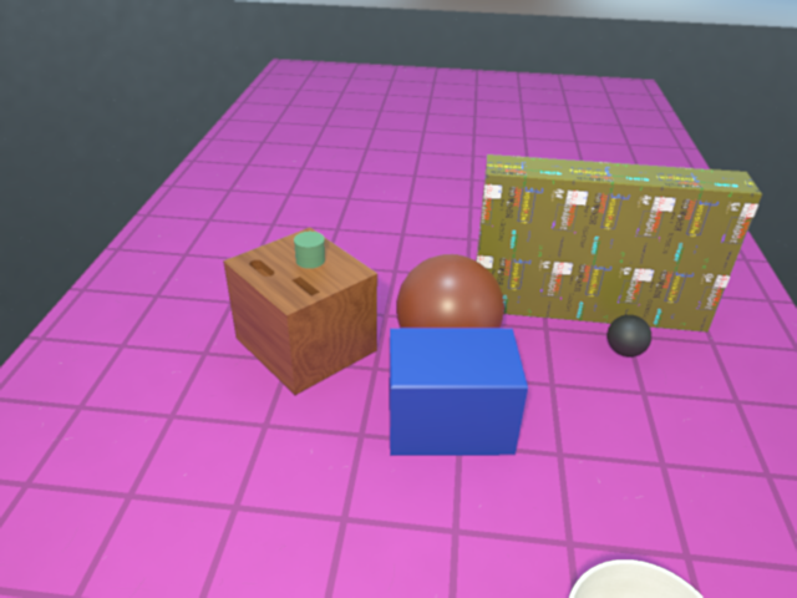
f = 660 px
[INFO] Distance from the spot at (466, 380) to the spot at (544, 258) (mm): 133 millimetres
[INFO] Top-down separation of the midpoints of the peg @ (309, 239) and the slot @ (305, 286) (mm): 27 millimetres
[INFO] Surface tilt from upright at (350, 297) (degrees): 0 degrees
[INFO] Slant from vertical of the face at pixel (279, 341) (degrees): 0 degrees
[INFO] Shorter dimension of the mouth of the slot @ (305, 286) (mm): 6 millimetres
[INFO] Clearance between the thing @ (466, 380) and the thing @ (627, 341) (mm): 80 millimetres
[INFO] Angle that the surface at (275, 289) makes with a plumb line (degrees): 90 degrees
